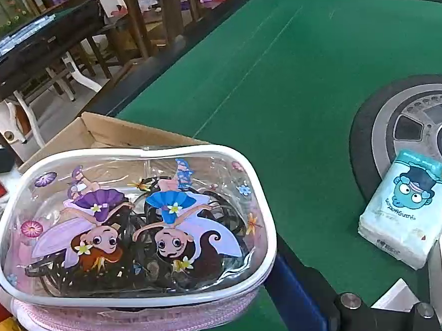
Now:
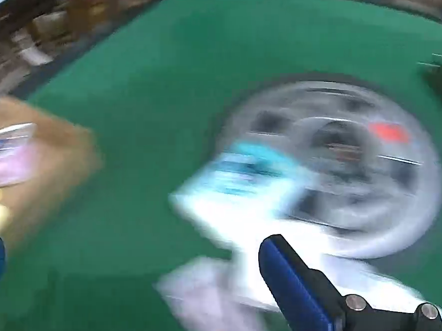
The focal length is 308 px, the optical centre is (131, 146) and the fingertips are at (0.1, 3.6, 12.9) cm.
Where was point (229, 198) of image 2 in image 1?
[408, 211]
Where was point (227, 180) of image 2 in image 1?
[400, 192]
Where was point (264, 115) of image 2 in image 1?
[401, 121]
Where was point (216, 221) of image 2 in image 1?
[405, 238]
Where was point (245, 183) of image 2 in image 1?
[417, 193]
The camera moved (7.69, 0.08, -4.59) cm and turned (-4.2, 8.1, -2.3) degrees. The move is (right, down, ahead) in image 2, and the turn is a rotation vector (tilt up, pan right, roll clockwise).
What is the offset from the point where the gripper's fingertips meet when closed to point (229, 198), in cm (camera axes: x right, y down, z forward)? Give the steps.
Match in image 1: (408, 211)
Lens distortion: too large to triangulate
Depth by eye ≈ 19.3 cm
Right of the camera ≈ 6.4 cm
Down from the camera ≈ 3.4 cm
Offset = (right, down, depth) - fingertips = (6.4, 3.4, 19.3) - (0.1, 3.6, 12.9) = (6.3, -0.2, 6.4) cm
If I closed now, would that point be between the fingertips? no
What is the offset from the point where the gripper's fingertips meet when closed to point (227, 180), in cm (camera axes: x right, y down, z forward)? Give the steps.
Match in image 1: (400, 192)
Lens distortion: too large to triangulate
Depth by eye ≈ 20.4 cm
Right of the camera ≈ 6.6 cm
Down from the camera ≈ 2.3 cm
Offset = (right, down, depth) - fingertips = (6.6, 2.3, 20.4) - (0.1, 3.6, 12.9) = (6.5, -1.3, 7.5) cm
If I closed now, would that point be between the fingertips? no
